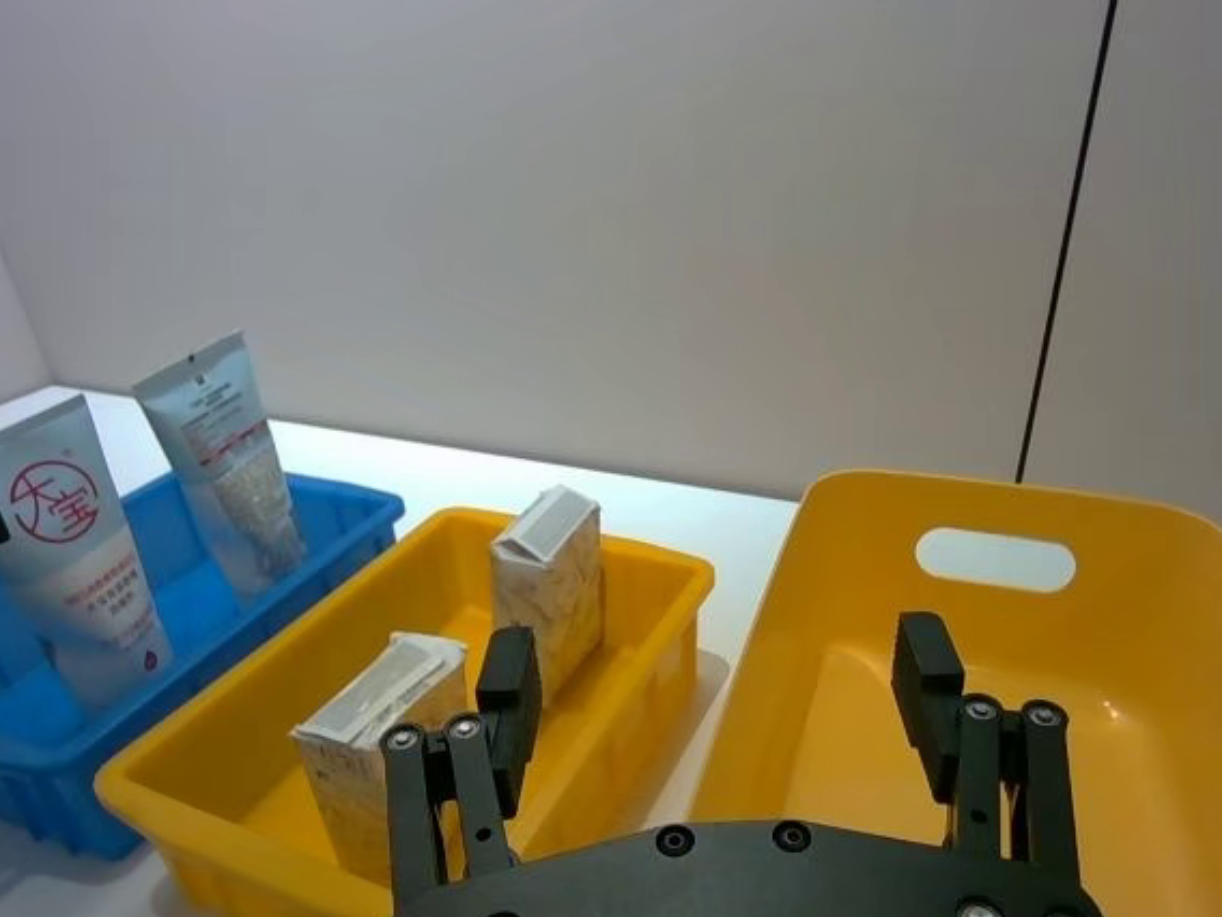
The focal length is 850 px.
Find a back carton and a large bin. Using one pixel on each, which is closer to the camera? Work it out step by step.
Back carton: at (545, 577), depth ≈ 40.5 cm
Large bin: at (1113, 692), depth ≈ 45.4 cm
Comparison: 40.5 < 45.4
Answer: back carton
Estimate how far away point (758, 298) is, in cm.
59.5
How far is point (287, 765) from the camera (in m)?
0.416
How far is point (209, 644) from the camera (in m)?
0.404
